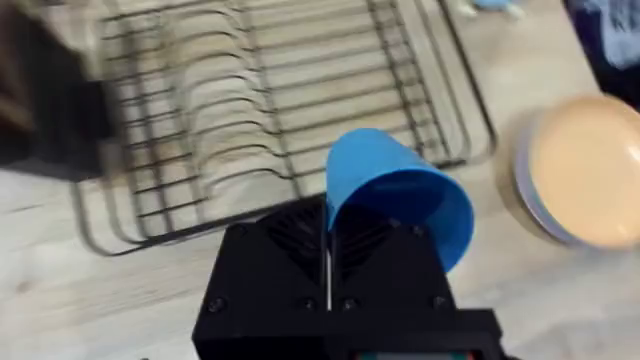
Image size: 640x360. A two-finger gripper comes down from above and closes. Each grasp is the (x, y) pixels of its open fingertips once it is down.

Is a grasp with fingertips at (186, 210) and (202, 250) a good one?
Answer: Yes

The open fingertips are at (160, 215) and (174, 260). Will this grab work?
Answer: Yes

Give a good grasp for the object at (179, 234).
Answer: [[168, 222], [175, 249]]

